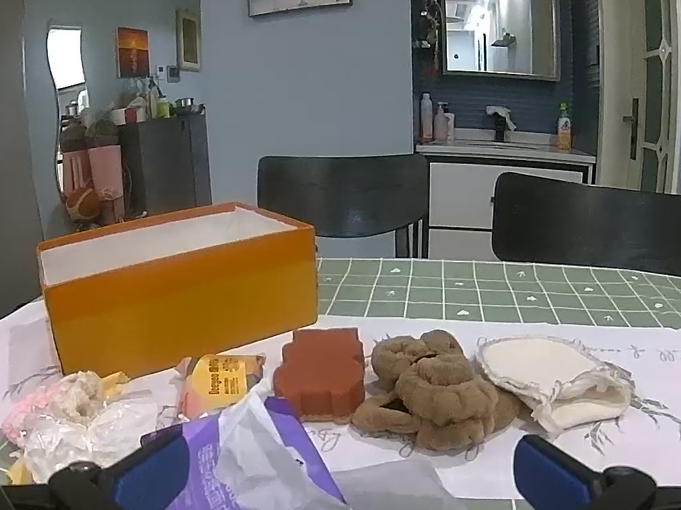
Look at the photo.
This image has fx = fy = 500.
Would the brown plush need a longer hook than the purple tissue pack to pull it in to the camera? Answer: yes
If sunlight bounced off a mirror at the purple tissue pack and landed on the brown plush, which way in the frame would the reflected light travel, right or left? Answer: right
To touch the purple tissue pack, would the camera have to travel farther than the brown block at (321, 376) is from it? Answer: no
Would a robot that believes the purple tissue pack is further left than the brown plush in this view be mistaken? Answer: no
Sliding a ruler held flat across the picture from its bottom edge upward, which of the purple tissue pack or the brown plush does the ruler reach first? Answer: the purple tissue pack
